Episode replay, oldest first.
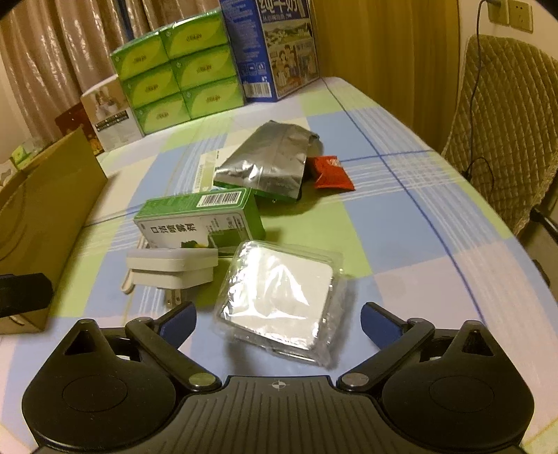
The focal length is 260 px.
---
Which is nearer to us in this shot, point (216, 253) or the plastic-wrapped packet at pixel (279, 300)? the plastic-wrapped packet at pixel (279, 300)
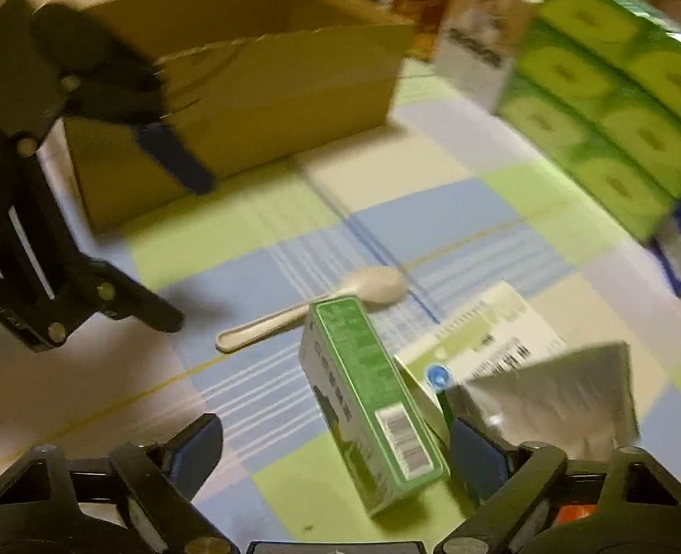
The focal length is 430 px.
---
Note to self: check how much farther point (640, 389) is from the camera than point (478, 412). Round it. approximately 9 centimeters
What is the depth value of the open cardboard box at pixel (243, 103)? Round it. approximately 33 centimeters
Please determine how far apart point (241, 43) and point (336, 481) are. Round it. approximately 30 centimeters
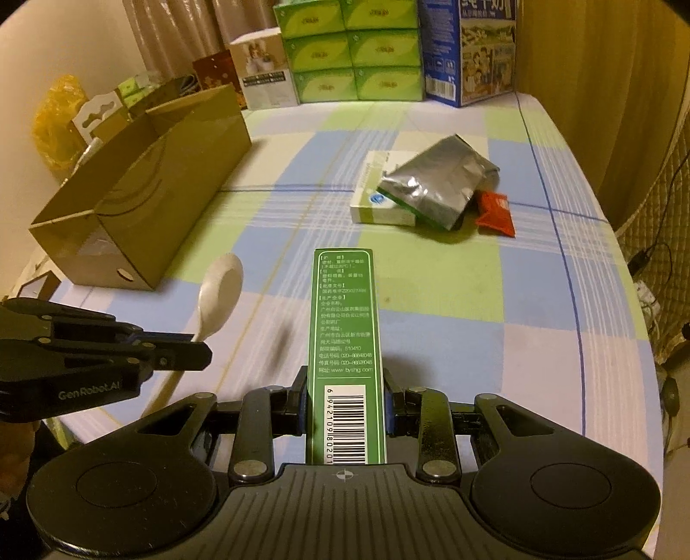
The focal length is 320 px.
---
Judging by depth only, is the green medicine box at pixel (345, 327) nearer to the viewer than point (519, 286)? yes
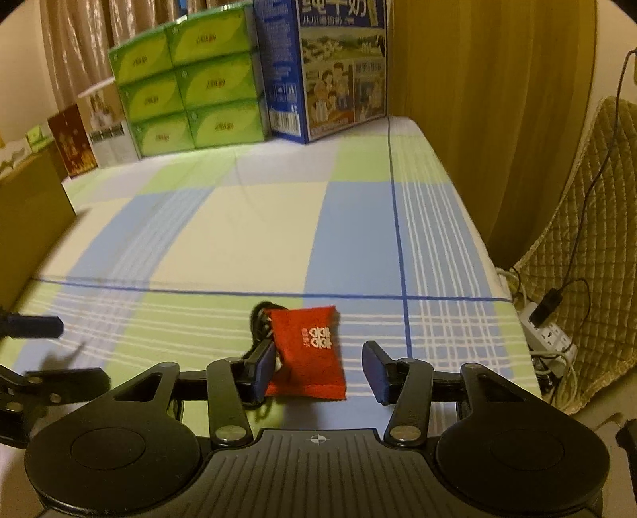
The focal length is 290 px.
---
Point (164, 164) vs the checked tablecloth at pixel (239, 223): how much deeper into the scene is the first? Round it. approximately 15 centimeters
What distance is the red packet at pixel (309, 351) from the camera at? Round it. approximately 17 centimeters
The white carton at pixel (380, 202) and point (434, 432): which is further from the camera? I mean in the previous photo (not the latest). the white carton at pixel (380, 202)
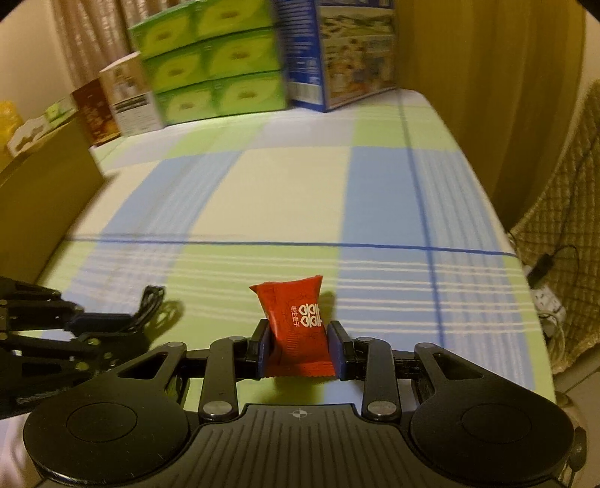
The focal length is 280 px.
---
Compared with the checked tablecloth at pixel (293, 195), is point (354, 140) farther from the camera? yes
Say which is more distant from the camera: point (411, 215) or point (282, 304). point (411, 215)
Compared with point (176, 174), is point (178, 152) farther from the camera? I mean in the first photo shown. yes
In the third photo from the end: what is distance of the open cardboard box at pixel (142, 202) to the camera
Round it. approximately 30 centimeters
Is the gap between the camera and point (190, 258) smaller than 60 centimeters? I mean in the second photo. yes
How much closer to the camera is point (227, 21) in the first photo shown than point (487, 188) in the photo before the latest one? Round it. 20 centimeters
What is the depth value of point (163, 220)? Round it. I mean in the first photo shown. approximately 22 centimeters
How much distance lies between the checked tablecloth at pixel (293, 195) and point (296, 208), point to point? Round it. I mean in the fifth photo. approximately 2 centimeters
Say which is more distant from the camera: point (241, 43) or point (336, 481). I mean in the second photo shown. point (241, 43)
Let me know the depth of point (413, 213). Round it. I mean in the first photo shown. approximately 23 centimeters
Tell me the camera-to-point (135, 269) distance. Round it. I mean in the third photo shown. approximately 30 centimeters
